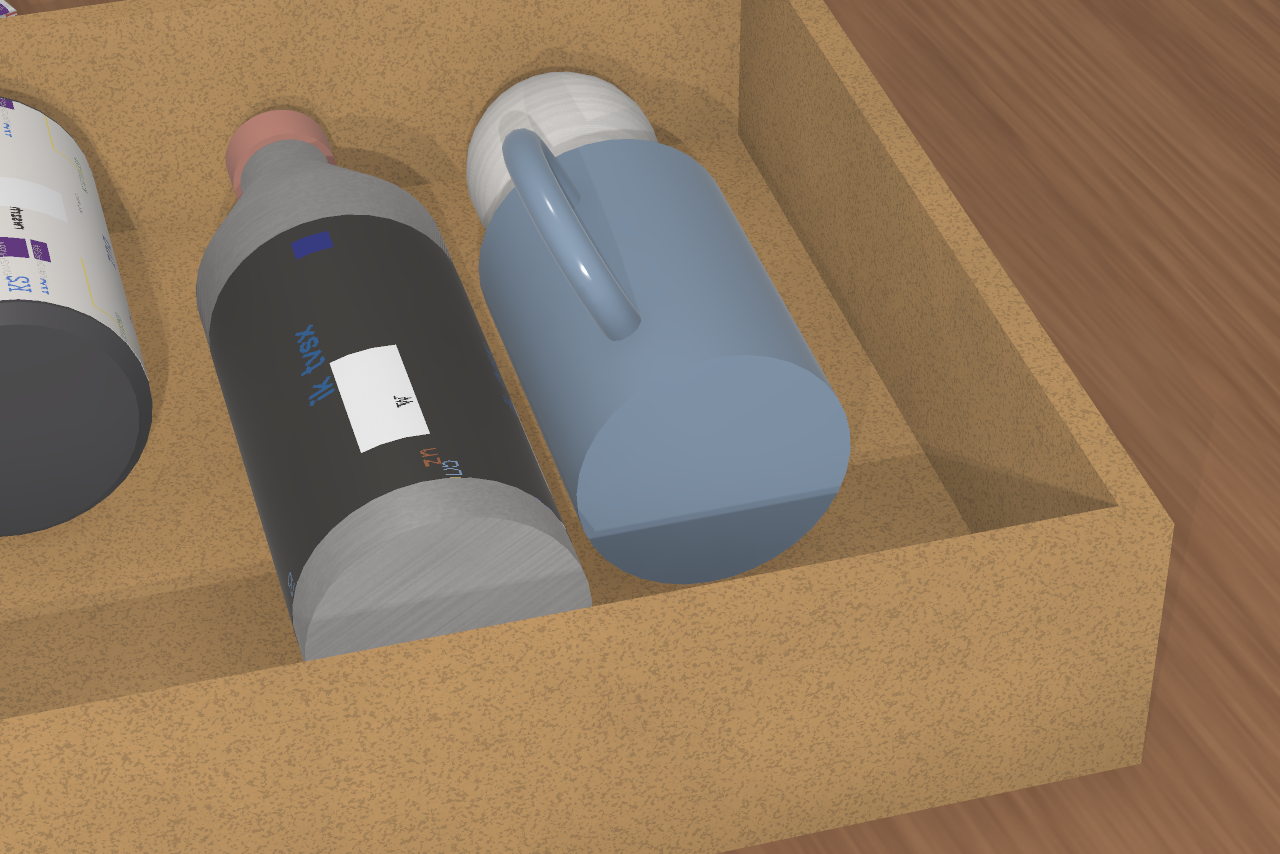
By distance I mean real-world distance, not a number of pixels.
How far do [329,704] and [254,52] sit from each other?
0.962 feet

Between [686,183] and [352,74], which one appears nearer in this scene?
[686,183]

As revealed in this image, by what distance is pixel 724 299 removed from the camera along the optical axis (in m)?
0.760

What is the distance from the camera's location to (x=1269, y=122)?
0.961 metres

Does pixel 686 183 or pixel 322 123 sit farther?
pixel 322 123

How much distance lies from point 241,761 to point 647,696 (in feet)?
0.297

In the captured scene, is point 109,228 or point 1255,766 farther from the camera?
point 109,228

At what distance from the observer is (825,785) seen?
70.7 cm

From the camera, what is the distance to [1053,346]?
0.741m

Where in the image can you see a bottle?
(370, 408)

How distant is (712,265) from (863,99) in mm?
87

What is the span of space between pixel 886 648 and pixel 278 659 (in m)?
0.163

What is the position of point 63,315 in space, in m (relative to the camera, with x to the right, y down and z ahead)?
(-0.143, -0.028, 0.758)

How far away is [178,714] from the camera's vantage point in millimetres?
638

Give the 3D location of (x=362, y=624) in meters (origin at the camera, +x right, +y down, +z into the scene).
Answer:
(-0.064, 0.046, 0.705)

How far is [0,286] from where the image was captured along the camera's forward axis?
75.8 centimetres

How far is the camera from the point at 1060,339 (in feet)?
2.854

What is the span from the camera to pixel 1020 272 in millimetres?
896
